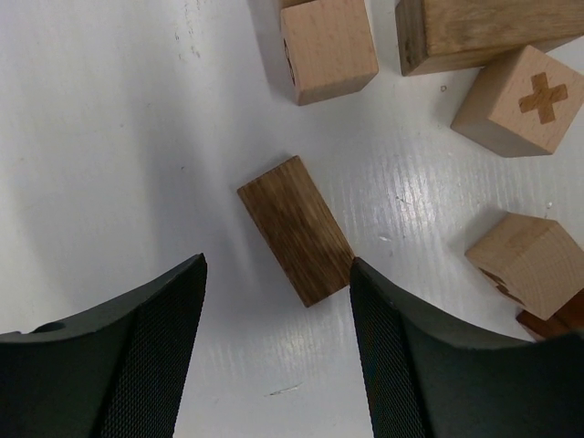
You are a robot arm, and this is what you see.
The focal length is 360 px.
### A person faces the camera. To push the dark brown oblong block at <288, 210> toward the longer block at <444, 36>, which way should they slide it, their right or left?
left

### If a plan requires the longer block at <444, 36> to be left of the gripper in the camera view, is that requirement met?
no

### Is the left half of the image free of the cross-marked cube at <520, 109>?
yes

